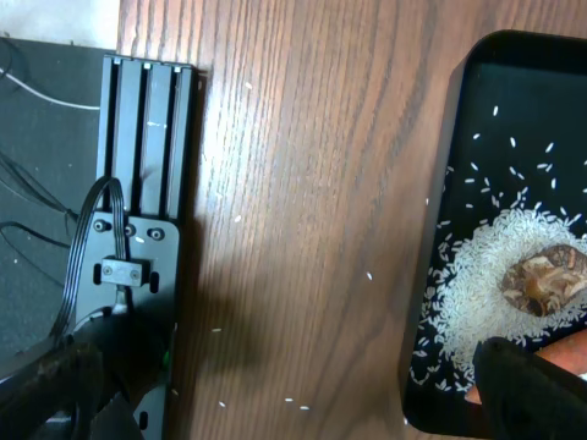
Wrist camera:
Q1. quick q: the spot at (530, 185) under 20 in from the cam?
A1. yep

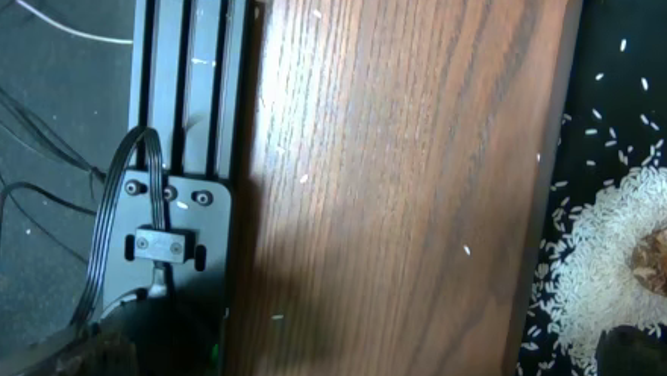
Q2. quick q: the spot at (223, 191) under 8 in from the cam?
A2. nope

